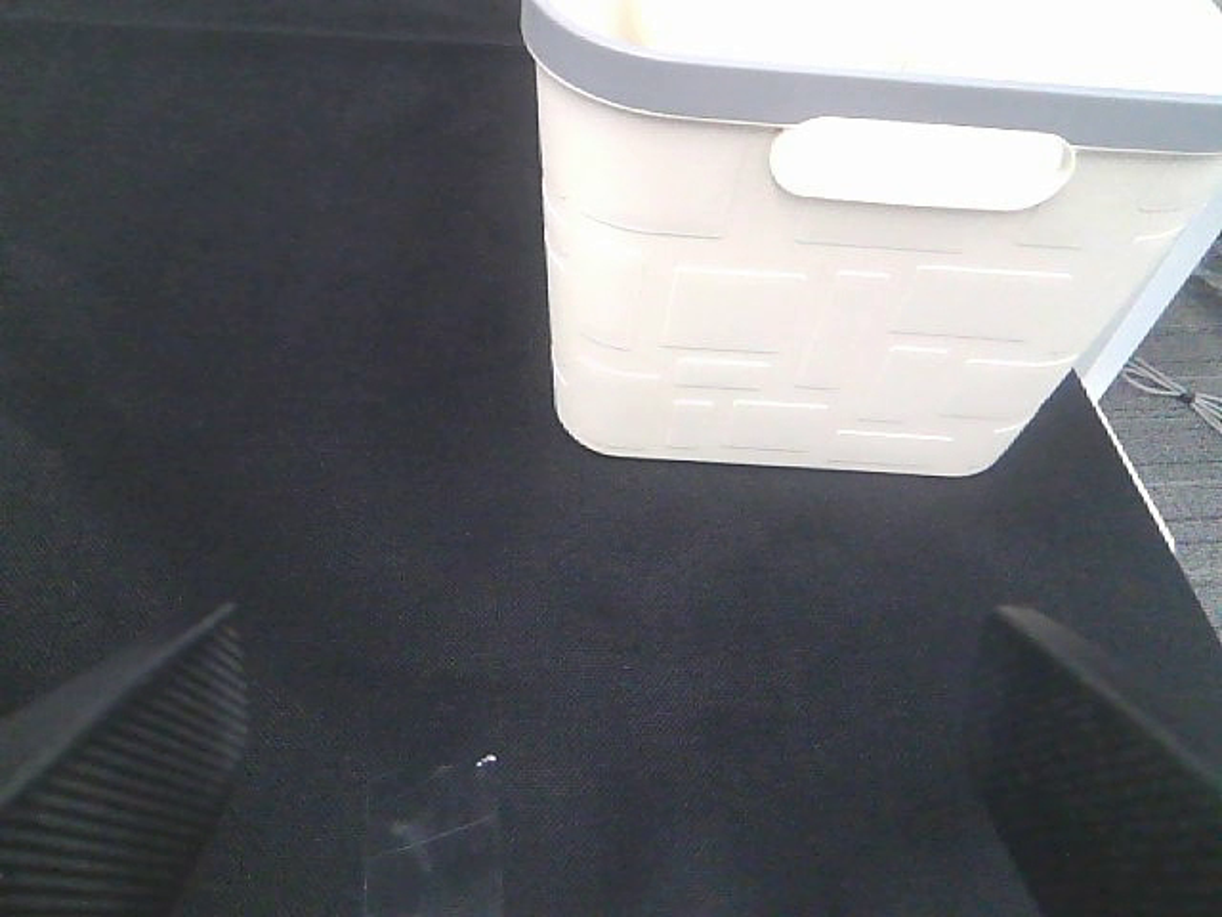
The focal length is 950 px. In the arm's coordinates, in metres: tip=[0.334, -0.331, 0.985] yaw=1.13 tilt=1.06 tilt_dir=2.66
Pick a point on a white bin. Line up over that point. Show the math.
White bin: pixel (860, 251)
Going straight down, the gripper lands: below the image
Error right in the image ~ 0.095 m
Error up in the image ~ 0.197 m
Image right, in the arm's axes = (cos(yaw), sin(yaw)) = (cos(1.13), sin(1.13)) = (0.427, 0.904)
Image up, in the arm's axes = (-sin(yaw), cos(yaw)) = (-0.904, 0.427)
Move = error right * image right + error up * image up = 0.095 * (0.427, 0.904) + 0.197 * (-0.904, 0.427) = (-0.138, 0.170) m
Target = tip + move = (0.334, -0.331) + (-0.138, 0.170) = (0.196, -0.161) m
Length of the move = sqrt((-0.138)**2 + 0.170**2) = 0.219 m
Already lined up (within 0.02 m)? 0.219 >= 0.02, so no
